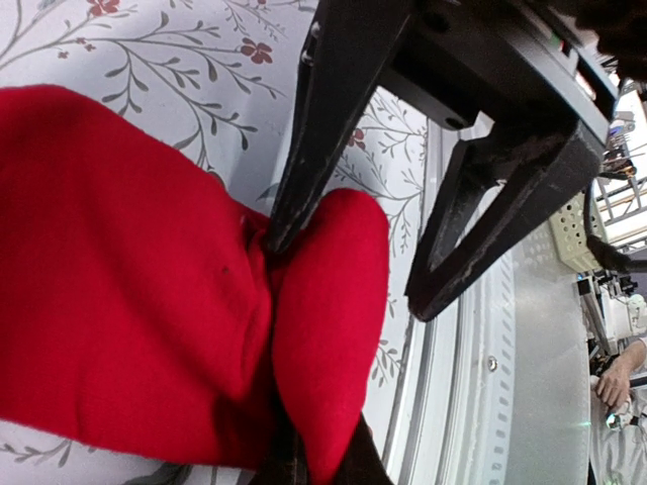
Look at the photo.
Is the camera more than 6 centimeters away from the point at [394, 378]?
yes
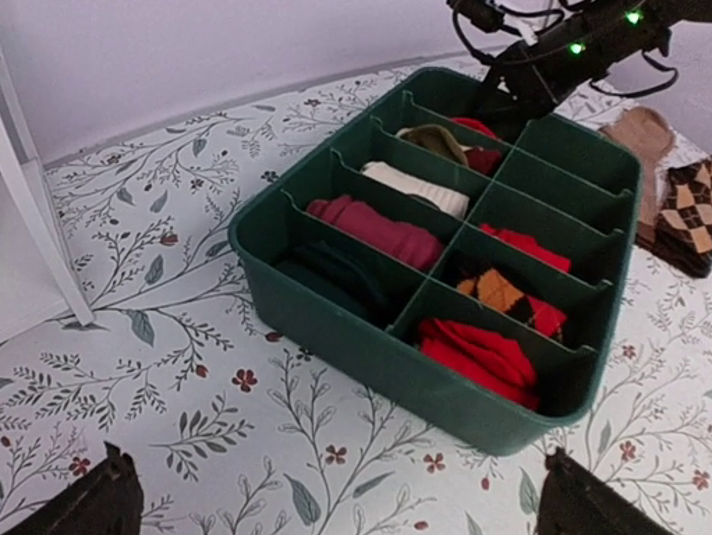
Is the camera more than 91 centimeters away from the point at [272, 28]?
no
